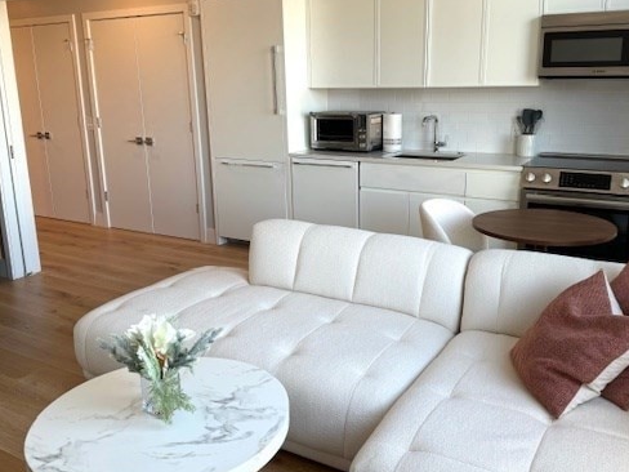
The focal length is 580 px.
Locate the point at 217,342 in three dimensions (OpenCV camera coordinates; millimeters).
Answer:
(-393, 430, 2388)

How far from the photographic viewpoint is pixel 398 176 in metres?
4.32

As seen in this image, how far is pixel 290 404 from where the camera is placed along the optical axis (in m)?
2.09

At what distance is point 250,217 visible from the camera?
5114 mm

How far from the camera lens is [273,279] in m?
2.91

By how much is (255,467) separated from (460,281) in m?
1.28

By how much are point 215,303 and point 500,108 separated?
285cm

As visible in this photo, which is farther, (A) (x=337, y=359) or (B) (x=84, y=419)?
(A) (x=337, y=359)

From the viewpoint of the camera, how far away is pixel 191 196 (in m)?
5.54

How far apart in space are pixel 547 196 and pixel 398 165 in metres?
1.10

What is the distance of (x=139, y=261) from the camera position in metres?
4.98

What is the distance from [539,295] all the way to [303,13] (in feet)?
10.9

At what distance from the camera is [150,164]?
5684mm

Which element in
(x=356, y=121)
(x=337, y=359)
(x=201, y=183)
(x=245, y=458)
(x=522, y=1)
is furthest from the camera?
(x=201, y=183)

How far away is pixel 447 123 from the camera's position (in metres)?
4.65

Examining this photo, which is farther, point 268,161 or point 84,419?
point 268,161

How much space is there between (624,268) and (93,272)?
3914 mm

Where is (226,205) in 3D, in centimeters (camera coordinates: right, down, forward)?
(-79, -27, 523)

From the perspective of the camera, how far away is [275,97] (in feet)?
15.4

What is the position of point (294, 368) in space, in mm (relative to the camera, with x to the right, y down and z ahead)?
(-71, 478, 2127)

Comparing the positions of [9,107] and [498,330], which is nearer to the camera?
[498,330]

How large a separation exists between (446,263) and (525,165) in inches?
65.0

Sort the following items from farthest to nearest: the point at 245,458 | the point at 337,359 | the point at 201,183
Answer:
the point at 201,183
the point at 337,359
the point at 245,458
